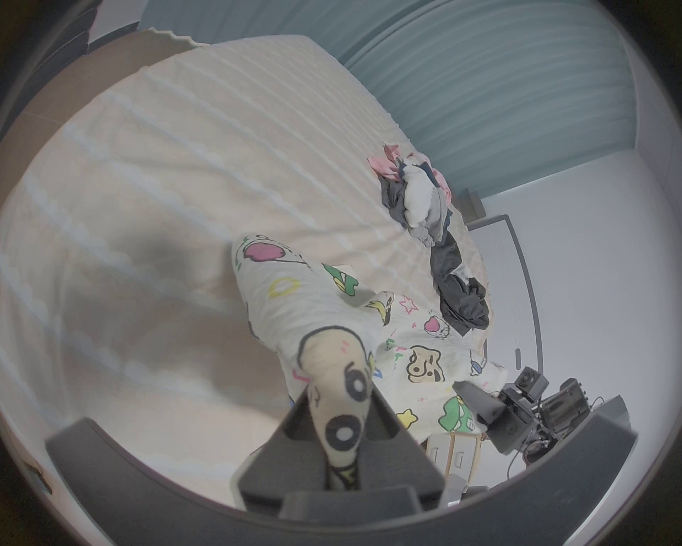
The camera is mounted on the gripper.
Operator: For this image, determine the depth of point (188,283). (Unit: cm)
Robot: The camera is 13.2 cm from point (188,283).
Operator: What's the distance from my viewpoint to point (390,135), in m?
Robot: Looks like 0.673 m.
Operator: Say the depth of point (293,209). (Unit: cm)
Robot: 23.6 cm from the camera.
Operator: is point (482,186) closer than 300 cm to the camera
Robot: yes
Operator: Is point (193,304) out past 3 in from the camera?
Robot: yes
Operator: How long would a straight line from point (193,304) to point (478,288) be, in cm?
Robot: The distance is about 74.0 cm.
